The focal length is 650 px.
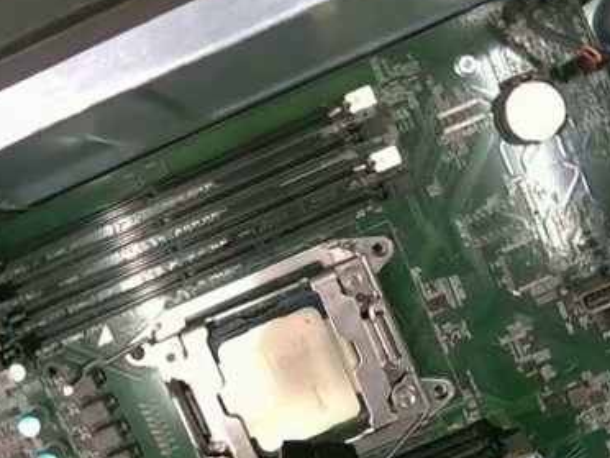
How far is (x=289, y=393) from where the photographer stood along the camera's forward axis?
0.754 ft

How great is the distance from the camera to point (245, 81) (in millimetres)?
181

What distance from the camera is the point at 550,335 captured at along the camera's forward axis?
23.8 cm

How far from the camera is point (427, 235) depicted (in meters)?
0.234

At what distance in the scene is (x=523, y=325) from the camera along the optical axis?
0.238m

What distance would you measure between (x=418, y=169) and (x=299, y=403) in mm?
92

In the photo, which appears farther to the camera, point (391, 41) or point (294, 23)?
point (391, 41)

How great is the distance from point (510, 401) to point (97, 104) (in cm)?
20.4

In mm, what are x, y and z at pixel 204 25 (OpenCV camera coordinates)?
(-12, -25, 78)

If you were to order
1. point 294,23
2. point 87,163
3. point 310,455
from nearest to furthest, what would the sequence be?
point 294,23, point 310,455, point 87,163

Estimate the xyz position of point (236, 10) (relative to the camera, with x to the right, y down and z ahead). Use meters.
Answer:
(-0.008, -0.027, 0.078)

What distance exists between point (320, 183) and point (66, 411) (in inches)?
4.95

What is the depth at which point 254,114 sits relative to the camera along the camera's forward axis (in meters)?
0.227

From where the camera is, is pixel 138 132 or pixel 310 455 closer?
pixel 310 455

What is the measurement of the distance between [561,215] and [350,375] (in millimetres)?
94

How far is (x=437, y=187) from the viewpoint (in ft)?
0.762

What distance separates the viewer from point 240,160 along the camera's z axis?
0.228 metres

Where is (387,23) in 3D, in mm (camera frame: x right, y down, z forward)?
(25, -62, 196)

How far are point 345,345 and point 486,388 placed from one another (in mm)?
55

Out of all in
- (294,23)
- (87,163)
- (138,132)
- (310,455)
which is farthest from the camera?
(87,163)

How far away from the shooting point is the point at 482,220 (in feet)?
0.767

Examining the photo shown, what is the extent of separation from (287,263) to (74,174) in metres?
0.081
